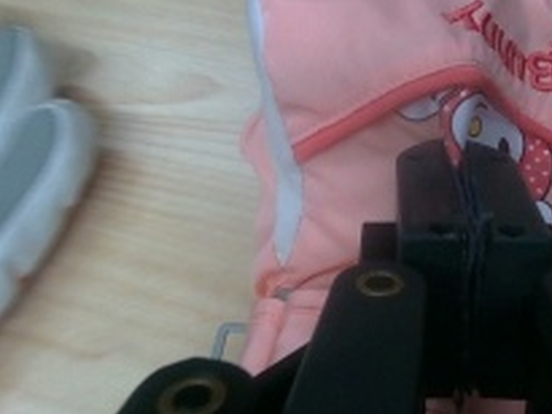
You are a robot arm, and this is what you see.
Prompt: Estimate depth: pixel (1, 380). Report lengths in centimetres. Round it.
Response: 20 centimetres

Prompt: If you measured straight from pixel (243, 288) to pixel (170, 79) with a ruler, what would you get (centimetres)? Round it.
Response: 8 centimetres

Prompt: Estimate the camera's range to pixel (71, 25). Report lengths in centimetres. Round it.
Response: 24 centimetres

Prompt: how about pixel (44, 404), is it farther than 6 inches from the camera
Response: yes

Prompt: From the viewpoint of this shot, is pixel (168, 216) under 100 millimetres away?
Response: no

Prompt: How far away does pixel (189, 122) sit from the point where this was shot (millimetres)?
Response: 210 millimetres

